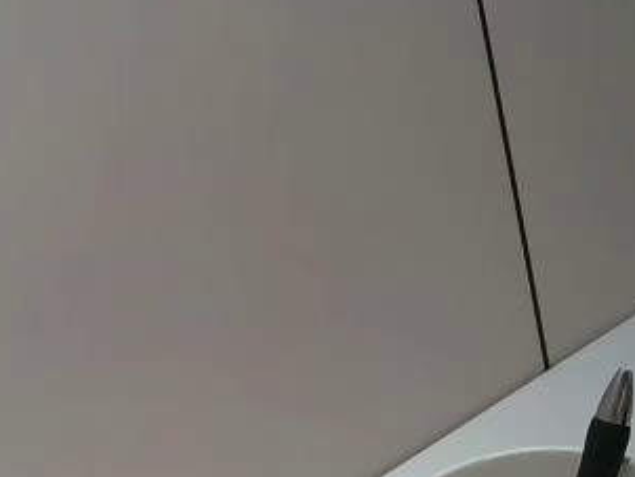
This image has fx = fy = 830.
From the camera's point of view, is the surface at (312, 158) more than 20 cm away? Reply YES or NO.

YES

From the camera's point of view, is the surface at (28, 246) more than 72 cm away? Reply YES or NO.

NO

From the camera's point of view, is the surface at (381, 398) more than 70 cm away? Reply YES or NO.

NO

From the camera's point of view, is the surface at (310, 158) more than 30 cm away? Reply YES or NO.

YES

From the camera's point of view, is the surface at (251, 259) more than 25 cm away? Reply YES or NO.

YES

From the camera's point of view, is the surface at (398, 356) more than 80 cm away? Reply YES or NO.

NO

